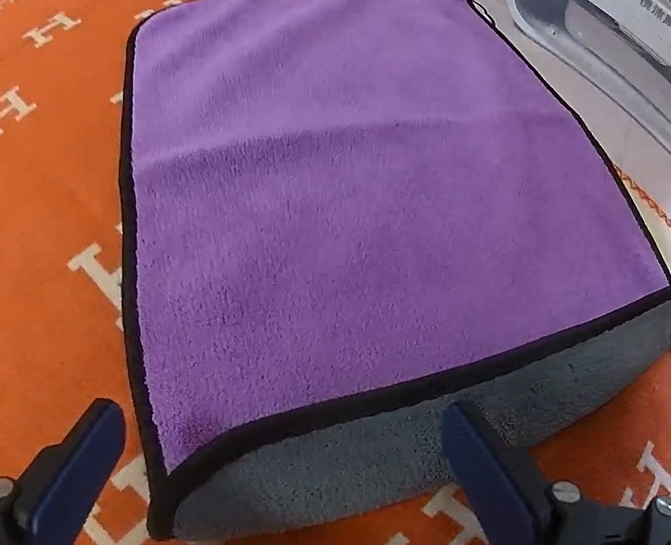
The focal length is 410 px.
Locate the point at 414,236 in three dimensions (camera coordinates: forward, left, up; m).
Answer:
(0.177, -0.034, 0.016)

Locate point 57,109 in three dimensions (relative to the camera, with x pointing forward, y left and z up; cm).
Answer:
(19.6, 16.6, 10.4)

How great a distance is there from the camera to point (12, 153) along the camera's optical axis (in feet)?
0.585

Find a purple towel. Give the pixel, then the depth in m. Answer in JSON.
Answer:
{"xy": [348, 199], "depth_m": 0.181}

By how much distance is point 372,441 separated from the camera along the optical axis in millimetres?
123

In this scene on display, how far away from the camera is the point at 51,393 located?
0.130 m

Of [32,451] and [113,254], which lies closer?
[32,451]

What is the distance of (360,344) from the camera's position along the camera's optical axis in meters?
0.152

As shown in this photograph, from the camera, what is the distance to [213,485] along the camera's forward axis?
106mm

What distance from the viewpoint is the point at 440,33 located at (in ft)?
0.853

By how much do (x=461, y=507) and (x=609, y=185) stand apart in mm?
209

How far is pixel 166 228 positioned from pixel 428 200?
11.8 cm

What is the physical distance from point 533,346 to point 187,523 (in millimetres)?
136

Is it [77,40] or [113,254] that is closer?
[113,254]

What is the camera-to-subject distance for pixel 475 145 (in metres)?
0.208

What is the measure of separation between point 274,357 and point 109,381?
0.066m

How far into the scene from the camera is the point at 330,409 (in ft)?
0.397
